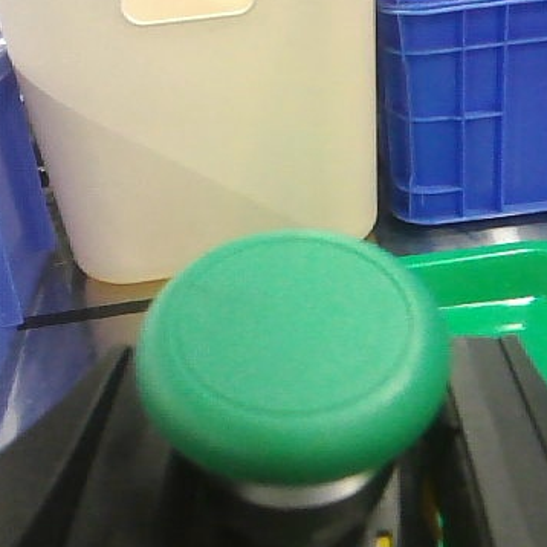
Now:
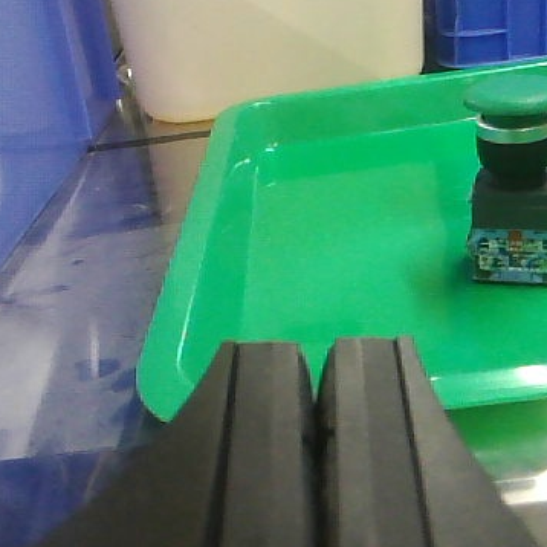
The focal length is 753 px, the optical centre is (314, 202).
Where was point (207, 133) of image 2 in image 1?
[148, 306]
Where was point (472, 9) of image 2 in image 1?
[427, 168]
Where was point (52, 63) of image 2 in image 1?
out of view
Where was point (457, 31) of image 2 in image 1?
[411, 187]
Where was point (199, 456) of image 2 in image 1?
on the gripper
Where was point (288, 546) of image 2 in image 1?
out of view
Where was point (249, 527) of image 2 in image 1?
out of view
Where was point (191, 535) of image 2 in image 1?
on the gripper
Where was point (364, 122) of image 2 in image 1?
hidden
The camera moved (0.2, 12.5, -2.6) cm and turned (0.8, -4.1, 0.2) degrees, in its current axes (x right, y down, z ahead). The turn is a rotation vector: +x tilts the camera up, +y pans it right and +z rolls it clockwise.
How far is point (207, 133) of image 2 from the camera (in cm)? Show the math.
Match in image 1: (148, 306)
Lens distortion: small
Without the rotation = (148, 306) rotated by (-0.8, 4.1, -0.2) degrees = (204, 316)
Disparity in y = 316 - 133 = 183 px
Pixels from centre = 316 - 202 = 114 px
Depth = (focal length × move down - pixels from centre × move ahead) / disparity = (753 × 12.5 - 114 × (-2.6)) / 183 = (9412.5 - (-296.4)) / 183 = 9708.9 / 183 = 53.1 cm
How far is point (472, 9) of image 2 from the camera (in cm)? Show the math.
Match in image 1: (427, 168)
Lens distortion: small
Without the rotation = (427, 168) rotated by (-0.8, 4.1, -0.2) degrees = (483, 178)
Disparity in y = 178 - 9 = 169 px
Pixels from centre = 178 - 202 = -24 px
Depth = (focal length × move down - pixels from centre × move ahead) / disparity = (753 × 12.5 - (-24) × (-2.6)) / 169 = (9412.5 - 62.4) / 169 = 9350.1 / 169 = 55.3 cm
